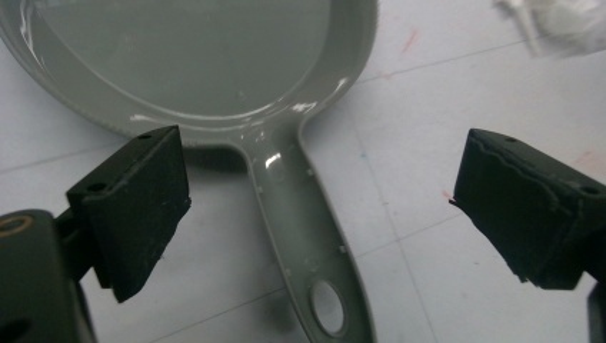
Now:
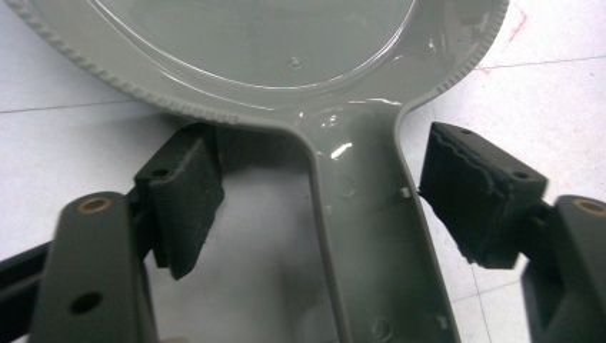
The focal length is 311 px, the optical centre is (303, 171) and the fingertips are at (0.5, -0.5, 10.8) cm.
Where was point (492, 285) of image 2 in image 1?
[408, 232]
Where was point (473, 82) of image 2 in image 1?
[379, 87]
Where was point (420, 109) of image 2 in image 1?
[336, 114]
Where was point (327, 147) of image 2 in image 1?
[260, 155]
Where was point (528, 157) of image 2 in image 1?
[427, 137]
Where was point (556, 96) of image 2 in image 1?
[446, 87]
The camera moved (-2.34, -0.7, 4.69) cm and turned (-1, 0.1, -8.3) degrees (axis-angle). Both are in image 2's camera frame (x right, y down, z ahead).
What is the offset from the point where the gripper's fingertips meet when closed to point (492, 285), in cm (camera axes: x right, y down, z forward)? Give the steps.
Match in image 1: (408, 232)
Lens distortion: small
With the camera's turn undone = (408, 232) rotated by (1, -0.1, 8.3) degrees = (398, 241)
Shift in x = 398 - 492 = -94 px
Pixels from centre = 398 - 303 = 95 px
Depth = (focal length * move right - pixels from centre * move ahead) / shift = (311 * (-2.34) - 95 * 4.69) / (-94) = (-727.74 - 445.55) / (-94) = -1173.29 / (-94) = 12.5 cm
Right of the camera = (x - centre x) * depth / focal length = (492 - 303) * 12.5 / 311 = 7.6 cm
Down from the camera = (y - centre y) * depth / focal length = (285 - 171) * 12.5 / 311 = 4.6 cm
From the fingertips = (right, down, depth) - fingertips = (7.6, 4.6, 12.5) - (0.5, -0.5, 10.8) = (7.1, 5.1, 1.7) cm
If I closed now, would that point be between the fingertips? no
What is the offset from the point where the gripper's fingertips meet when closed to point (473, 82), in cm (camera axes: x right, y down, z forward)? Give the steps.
Match in image 1: (379, 87)
Lens distortion: small
With the camera's turn undone = (379, 87) rotated by (1, -0.1, 8.3) degrees = (391, 93)
Shift in x = 391 - 473 = -82 px
Pixels from centre = 391 - 303 = 88 px
Depth = (focal length * move right - pixels from centre * move ahead) / shift = (311 * (-2.34) - 88 * 4.69) / (-82) = (-727.74 - 412.72) / (-82) = -1140.46 / (-82) = 13.9 cm
Right of the camera = (x - centre x) * depth / focal length = (473 - 303) * 13.9 / 311 = 7.6 cm
Down from the camera = (y - centre y) * depth / focal length = (82 - 171) * 13.9 / 311 = -4.0 cm
From the fingertips = (right, down, depth) - fingertips = (7.6, -4.0, 13.9) - (0.5, -0.5, 10.8) = (7.1, -3.5, 3.1) cm
If I closed now, would that point be between the fingertips? no
